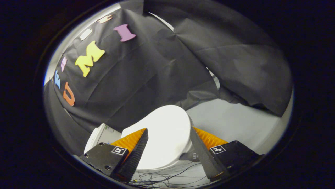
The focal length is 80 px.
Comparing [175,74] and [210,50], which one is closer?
[210,50]

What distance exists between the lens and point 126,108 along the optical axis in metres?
0.913

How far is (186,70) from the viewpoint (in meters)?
0.858

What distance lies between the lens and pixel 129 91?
851 millimetres

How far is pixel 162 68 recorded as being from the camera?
2.793 ft

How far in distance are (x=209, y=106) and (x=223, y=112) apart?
0.222 metres

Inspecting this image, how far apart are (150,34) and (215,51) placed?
2.086ft

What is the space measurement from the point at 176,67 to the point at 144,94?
48.3cm

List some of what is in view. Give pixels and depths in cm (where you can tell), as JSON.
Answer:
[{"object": "toilet", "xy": [104, 135]}, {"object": "pale floor", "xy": [235, 123], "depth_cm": 45.3}, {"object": "white lid", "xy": [165, 136]}]

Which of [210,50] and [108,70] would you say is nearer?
[210,50]

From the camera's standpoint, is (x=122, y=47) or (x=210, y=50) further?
(x=122, y=47)

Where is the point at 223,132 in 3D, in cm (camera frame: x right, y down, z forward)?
(39.9, 31.7, 47.8)

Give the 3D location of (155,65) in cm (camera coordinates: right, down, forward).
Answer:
(-15.1, -35.8, 83.1)

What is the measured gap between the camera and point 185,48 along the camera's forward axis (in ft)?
2.333

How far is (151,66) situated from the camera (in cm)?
82.7

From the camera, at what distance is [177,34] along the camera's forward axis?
0.596m

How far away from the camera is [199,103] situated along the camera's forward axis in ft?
3.412

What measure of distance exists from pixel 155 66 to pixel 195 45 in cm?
48.0
